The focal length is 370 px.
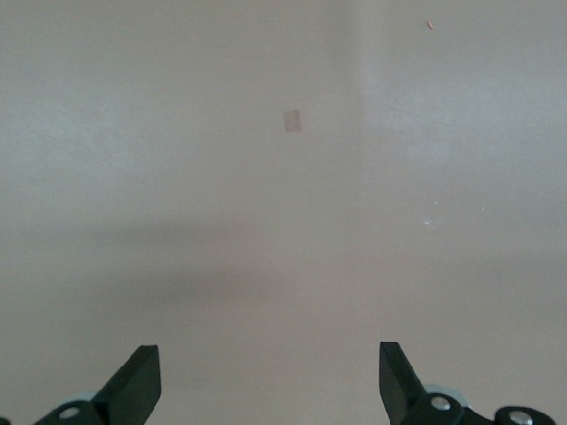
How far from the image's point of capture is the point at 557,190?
0.522m

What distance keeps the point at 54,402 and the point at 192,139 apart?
0.478 metres

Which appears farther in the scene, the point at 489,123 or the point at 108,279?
the point at 108,279

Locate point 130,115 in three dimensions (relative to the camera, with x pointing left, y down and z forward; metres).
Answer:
(0.221, -0.140, 0.543)

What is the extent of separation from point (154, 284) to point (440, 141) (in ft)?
1.555

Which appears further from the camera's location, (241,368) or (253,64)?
(241,368)

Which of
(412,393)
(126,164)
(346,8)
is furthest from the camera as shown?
(126,164)

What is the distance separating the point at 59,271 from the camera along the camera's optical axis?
22.76 inches

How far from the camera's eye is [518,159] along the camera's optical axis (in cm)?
52.0

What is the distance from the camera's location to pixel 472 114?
0.516 meters

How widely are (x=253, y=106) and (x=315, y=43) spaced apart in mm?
123

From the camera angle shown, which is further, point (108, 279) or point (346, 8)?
point (108, 279)

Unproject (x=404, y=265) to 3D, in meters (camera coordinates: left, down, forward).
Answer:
(-0.180, 0.079, 0.548)

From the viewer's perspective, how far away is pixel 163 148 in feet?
1.792

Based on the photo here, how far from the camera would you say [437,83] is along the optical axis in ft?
1.687

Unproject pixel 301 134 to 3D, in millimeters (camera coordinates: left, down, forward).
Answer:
(-26, -111, 533)

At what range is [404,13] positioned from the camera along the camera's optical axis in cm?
50.5

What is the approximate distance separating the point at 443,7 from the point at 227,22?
0.984ft

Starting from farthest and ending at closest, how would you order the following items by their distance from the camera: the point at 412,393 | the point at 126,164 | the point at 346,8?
the point at 126,164
the point at 346,8
the point at 412,393

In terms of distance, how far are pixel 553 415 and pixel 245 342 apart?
49.3 centimetres

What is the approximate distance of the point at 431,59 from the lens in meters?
0.510

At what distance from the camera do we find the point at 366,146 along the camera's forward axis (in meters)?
0.530

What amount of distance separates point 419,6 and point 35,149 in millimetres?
588
